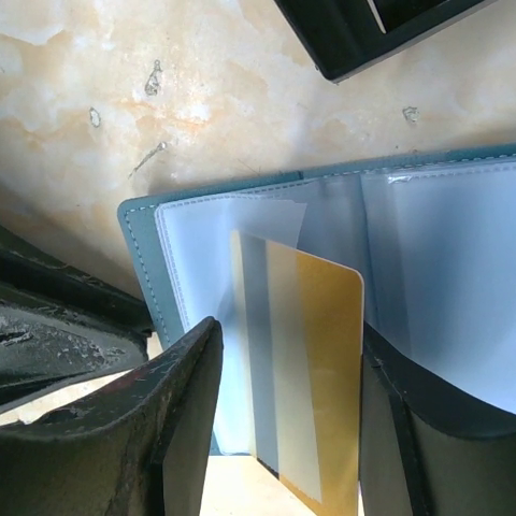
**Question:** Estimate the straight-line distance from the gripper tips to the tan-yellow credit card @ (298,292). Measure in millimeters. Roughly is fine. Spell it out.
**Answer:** twenty-one millimetres

